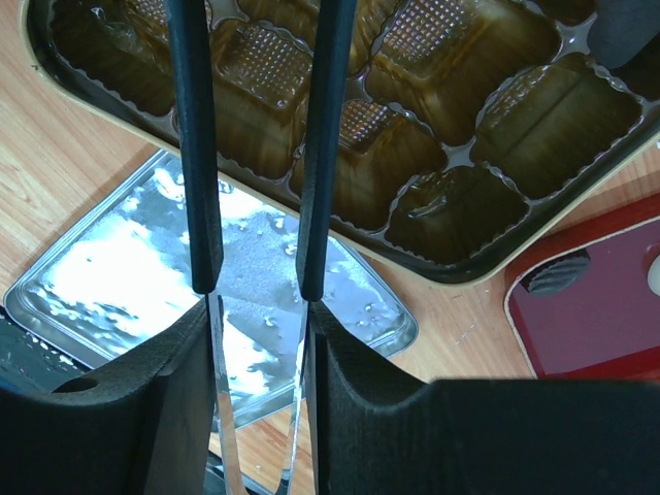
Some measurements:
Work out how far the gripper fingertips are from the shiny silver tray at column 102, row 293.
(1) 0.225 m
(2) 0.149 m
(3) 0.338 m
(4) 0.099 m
2
